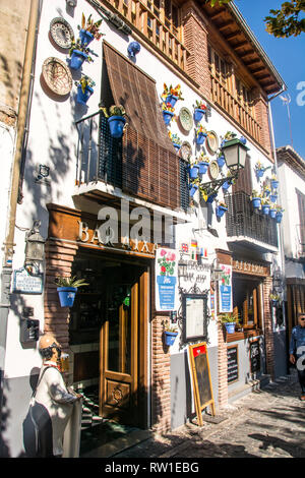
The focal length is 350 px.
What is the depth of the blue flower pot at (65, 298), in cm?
462.1
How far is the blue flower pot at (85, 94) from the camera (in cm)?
552.0
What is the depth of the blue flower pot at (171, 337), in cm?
646.9
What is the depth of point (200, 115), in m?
8.711
